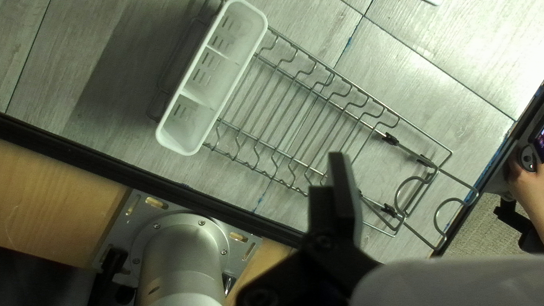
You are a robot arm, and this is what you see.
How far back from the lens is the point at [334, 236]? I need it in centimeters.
10.6 cm
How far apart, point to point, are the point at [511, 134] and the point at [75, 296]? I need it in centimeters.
65.9 cm
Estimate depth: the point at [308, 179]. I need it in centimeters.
54.6 cm
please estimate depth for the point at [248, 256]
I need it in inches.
22.2 in
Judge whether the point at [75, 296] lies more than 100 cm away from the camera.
nope
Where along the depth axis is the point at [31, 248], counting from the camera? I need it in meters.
0.508 m
